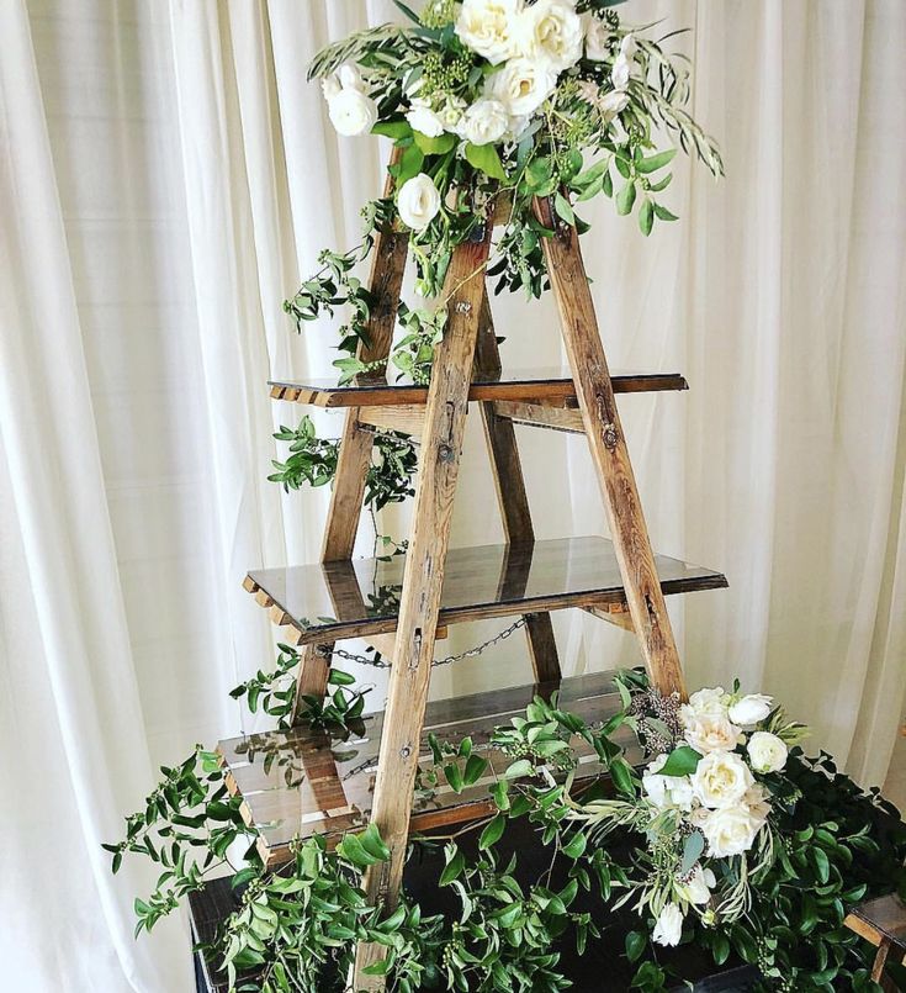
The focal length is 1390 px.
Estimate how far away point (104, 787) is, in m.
2.24
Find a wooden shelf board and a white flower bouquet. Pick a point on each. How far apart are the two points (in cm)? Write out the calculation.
Wooden shelf board: pixel (464, 587), depth ≈ 197.3 cm
White flower bouquet: pixel (699, 803), depth ≈ 182.1 cm
Difference in the image plane ≈ 41.0 cm
Depth difference = 197.3 - 182.1 = 15.2 cm
Straight-line distance = √(difference in the image plane² + depth difference²) = √(41.0² + 15.2²) = 43.7 cm
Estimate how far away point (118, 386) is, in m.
2.27
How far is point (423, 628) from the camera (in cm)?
179.8
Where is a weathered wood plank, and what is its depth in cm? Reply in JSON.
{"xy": [423, 576], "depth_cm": 178.8}
